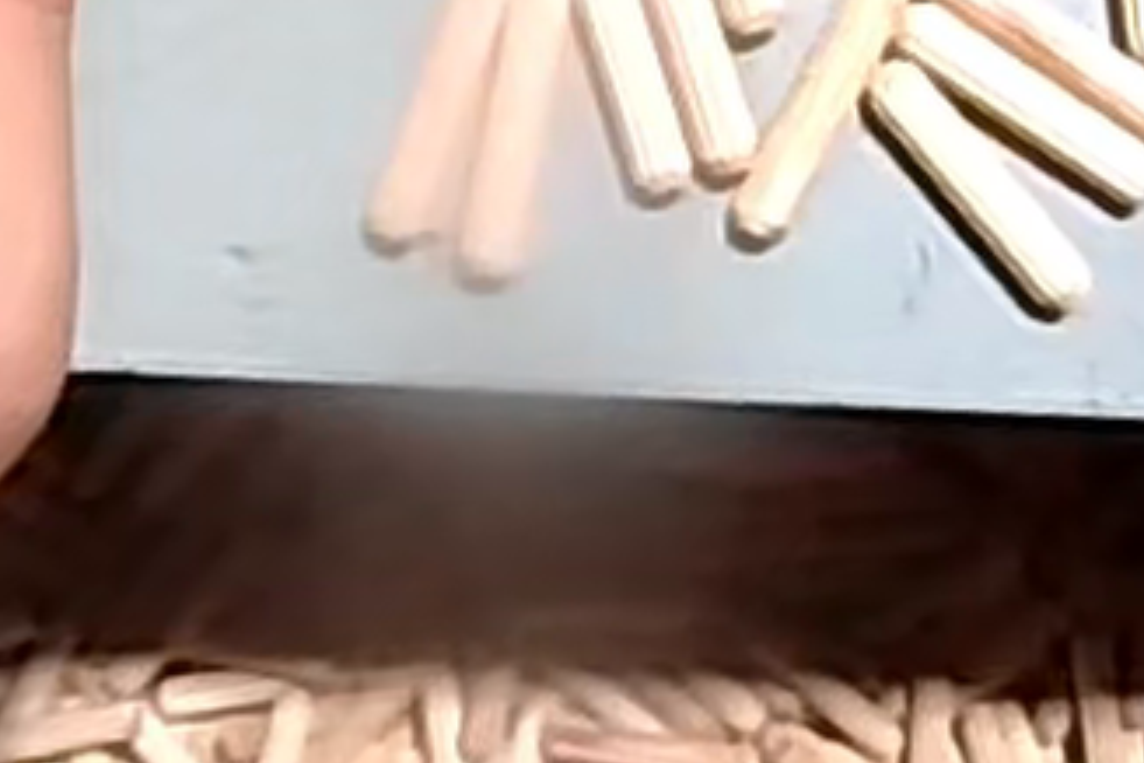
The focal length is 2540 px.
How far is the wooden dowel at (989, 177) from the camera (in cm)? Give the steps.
Endpoints: (879, 66), (1082, 306)
Real size ≈ 3.1 cm
Apparent size = √((1082 - 879)² + (306 - 66)²) = 314 px
Distance from the camera = focal length · real size / apparent size = 2540 · 3.1 / 314 = 25.1 cm
